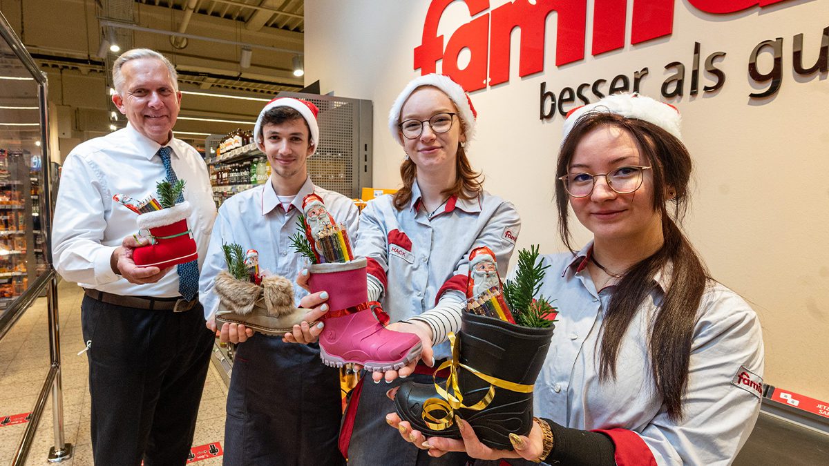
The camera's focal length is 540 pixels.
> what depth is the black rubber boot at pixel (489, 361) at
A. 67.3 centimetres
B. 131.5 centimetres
A
